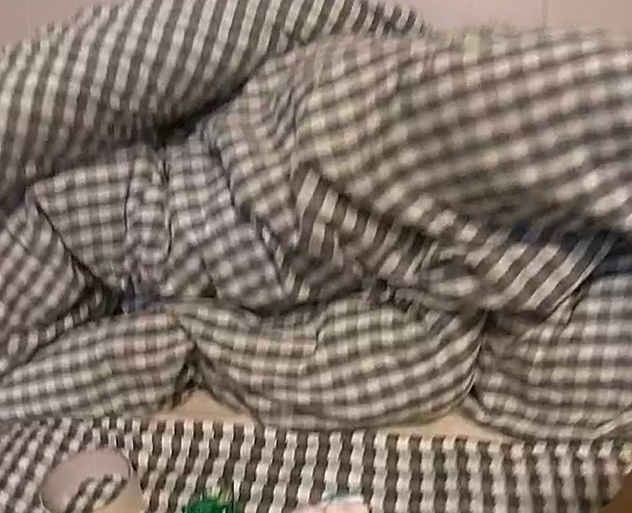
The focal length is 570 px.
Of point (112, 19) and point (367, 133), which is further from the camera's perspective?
point (112, 19)

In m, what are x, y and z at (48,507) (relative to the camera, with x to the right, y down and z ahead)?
(-0.218, 0.189, 0.387)

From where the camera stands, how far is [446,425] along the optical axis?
46.3 cm

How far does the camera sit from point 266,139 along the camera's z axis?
46.0cm

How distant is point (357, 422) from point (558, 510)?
0.18 meters

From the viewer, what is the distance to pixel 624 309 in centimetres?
39.6

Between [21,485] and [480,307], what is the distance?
1.342 ft

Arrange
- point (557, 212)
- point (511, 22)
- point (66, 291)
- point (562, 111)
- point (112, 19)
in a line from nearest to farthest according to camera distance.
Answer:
1. point (562, 111)
2. point (557, 212)
3. point (112, 19)
4. point (66, 291)
5. point (511, 22)

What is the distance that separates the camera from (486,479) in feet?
1.28

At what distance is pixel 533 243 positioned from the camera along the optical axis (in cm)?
39.7

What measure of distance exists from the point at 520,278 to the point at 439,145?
0.11 meters

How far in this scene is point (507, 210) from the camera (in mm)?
380

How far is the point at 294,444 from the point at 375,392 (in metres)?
0.08

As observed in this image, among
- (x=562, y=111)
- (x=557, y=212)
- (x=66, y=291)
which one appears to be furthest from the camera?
(x=66, y=291)

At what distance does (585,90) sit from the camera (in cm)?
32.3

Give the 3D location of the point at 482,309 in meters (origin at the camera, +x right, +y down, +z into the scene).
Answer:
(0.127, 0.037, 0.421)

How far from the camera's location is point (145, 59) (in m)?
0.44

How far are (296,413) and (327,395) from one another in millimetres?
31

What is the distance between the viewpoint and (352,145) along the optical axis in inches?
15.37

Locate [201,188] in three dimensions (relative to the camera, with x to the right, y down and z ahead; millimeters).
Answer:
(-99, -61, 490)

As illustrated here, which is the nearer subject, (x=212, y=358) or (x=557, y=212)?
(x=557, y=212)

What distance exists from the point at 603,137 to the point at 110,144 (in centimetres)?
39.1
